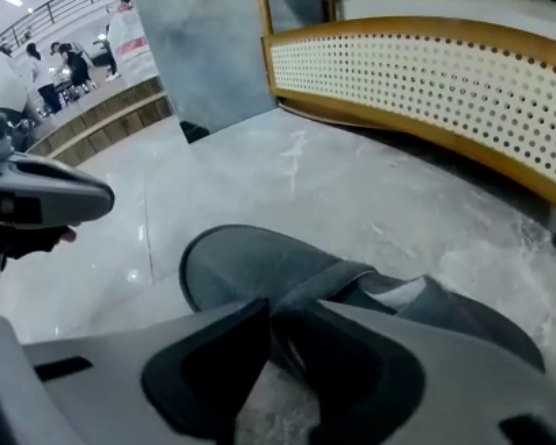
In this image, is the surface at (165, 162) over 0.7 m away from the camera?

no

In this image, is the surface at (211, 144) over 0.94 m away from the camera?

no

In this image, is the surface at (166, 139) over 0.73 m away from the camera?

no

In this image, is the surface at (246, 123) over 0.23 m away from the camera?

yes

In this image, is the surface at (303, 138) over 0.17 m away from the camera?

yes

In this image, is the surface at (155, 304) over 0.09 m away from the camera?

yes

